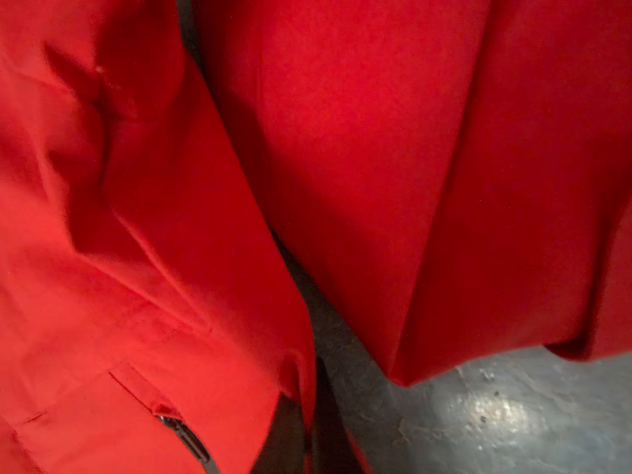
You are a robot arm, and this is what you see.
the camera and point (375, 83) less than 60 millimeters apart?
no
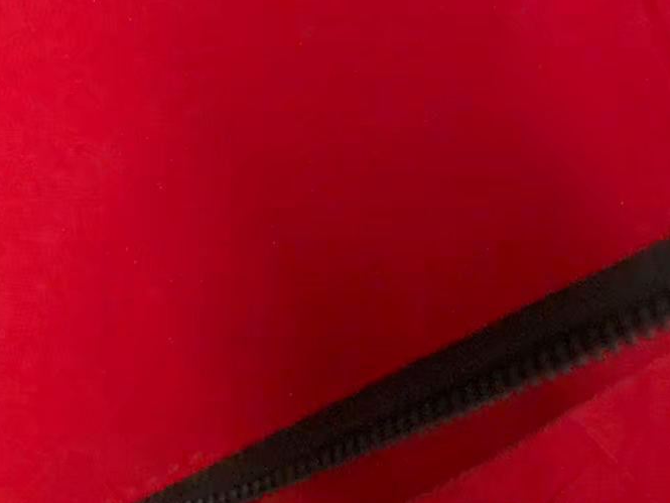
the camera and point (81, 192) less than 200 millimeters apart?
yes
